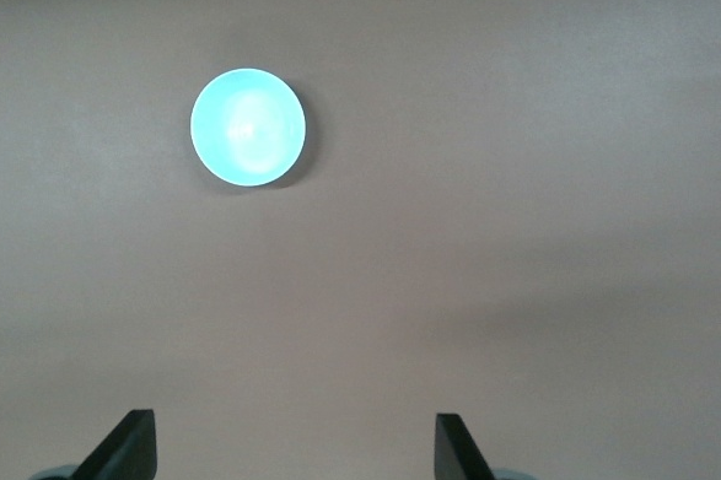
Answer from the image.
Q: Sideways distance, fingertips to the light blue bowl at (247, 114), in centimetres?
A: left: 7.8 cm
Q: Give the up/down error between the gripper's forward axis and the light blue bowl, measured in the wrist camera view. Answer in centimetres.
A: up: 16.8 cm
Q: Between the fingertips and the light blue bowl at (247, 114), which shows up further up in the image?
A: the light blue bowl at (247, 114)
